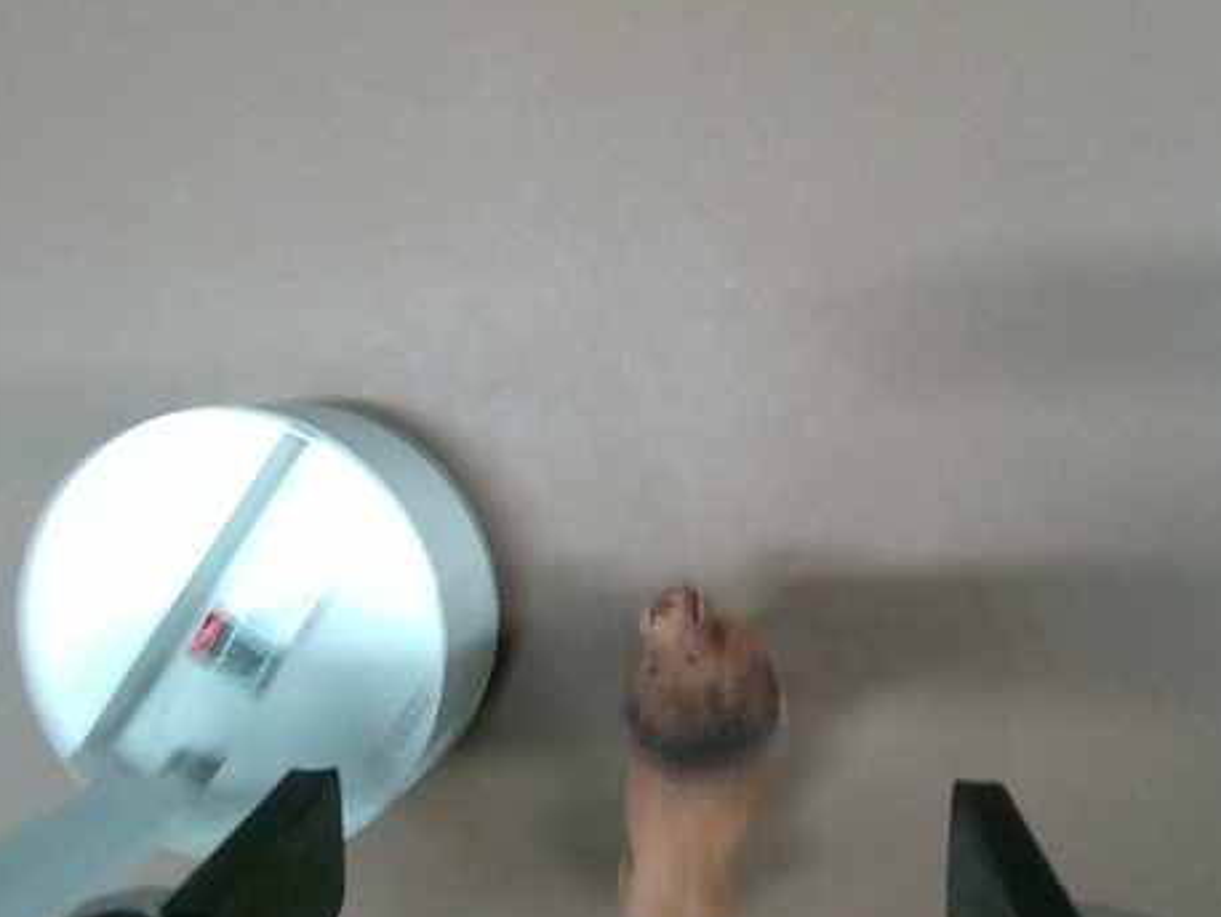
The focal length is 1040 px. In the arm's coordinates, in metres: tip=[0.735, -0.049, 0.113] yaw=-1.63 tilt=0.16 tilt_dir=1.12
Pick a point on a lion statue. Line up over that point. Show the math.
Lion statue: pixel (697, 798)
Spot straight below the gripper: (692, 753)
Error right in the picture ≈ -0.001 m
Error up in the picture ≈ -0.012 m
Picture right, in the arm's axes = (cos(yaw), sin(yaw)) = (cos(-1.63), sin(-1.63)) = (-0.059, -0.998)
Picture up, in the arm's axes = (-sin(yaw), cos(yaw)) = (0.998, -0.059)
Move = error right × picture right + error up × picture up = -0.001 × (-0.059, -0.998) + (-0.012) × (0.998, -0.059) = (-0.012, 0.002) m
New position = tip + move = (0.735, -0.049) + (-0.012, 0.002) = (0.723, -0.047) m
Length of the move = √((-0.012)² + 0.002²) = 0.012 m
Lined up before moving (within 0.02 m)? 0.012 < 0.02, so yes
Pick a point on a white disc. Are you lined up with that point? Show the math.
White disc: pixel (254, 601)
Spot straight below the gripper: (692, 753)
Error right in the picture ≈ -0.124 m
Error up in the picture ≈ 0.023 m
Picture right, in the arm's axes = (cos(yaw), sin(yaw)) = (cos(-1.63), sin(-1.63)) = (-0.059, -0.998)
Picture up, in the arm's axes = (-sin(yaw), cos(yaw)) = (0.998, -0.059)
Move = error right × picture right + error up × picture up = -0.124 × (-0.059, -0.998) + 0.023 × (0.998, -0.059) = (0.030, 0.122) m
New position = tip + move = (0.735, -0.049) + (0.030, 0.122) = (0.765, 0.073) m
Length of the move = √(0.030² + 0.122²) = 0.126 m
Lined up (within 0.02 m)? 0.126 ≥ 0.02, so no
